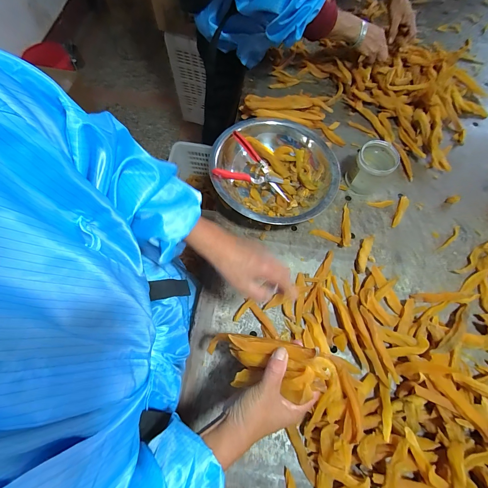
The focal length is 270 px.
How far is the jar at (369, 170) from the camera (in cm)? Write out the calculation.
Endpoints: (390, 143), (352, 192)
Real size ≈ 14.2 cm
Size in pixels = √((390 − 352)² + (192 − 143)²) = 62 px
Distance from the camera = focal length × real size ÷ size in pixels = 270 × 14.2 ÷ 62 = 61.8 cm
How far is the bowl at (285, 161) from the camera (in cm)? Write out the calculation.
Endpoints: (209, 169), (340, 169)
Real size ≈ 29.6 cm
Size in pixels = 340 − 209 = 131 px
Distance from the camera = focal length × real size ÷ size in pixels = 270 × 29.6 ÷ 131 = 61.0 cm
